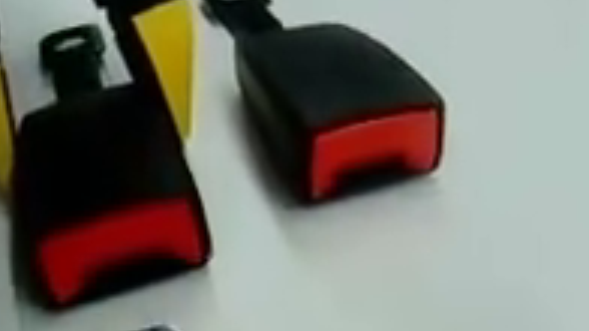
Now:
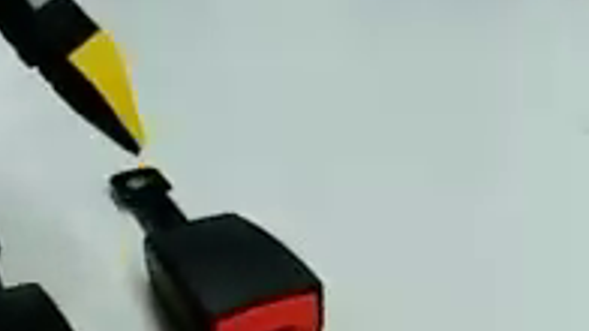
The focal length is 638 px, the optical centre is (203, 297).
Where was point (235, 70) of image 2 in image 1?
out of view
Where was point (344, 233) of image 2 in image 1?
[465, 59]
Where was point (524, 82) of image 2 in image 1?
out of view
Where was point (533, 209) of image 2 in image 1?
out of view
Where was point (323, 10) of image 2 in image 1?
out of view
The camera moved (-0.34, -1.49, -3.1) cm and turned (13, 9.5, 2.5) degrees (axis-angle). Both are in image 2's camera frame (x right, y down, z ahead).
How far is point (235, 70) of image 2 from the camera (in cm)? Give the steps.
In image 1: out of view, so can't triangulate
Estimated depth ≈ 48.3 cm
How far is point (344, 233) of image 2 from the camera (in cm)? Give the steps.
In image 1: (465, 59)
Lens distortion: too large to triangulate
Estimated depth ≈ 30.3 cm
